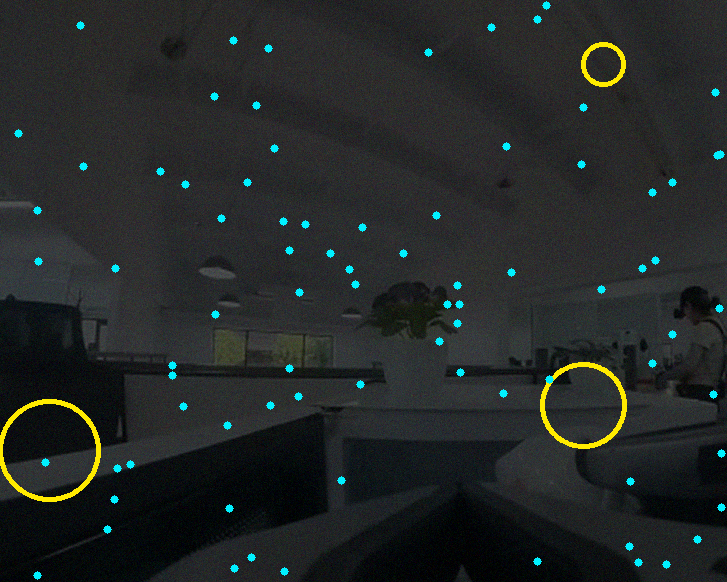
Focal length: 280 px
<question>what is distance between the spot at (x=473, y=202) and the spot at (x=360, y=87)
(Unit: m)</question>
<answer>2.37</answer>
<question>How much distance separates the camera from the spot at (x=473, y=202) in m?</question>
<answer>4.15</answer>
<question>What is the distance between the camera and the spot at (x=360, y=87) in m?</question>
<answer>2.71</answer>
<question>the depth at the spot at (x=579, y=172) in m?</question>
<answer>2.83</answer>
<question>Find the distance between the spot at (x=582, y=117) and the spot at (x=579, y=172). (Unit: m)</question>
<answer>0.91</answer>
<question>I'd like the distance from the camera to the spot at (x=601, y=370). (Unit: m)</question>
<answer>0.27</answer>
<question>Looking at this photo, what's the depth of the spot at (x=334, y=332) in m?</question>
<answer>6.18</answer>
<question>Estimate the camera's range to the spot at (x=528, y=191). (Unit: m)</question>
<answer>3.56</answer>
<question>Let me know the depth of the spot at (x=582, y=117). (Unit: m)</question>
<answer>2.15</answer>
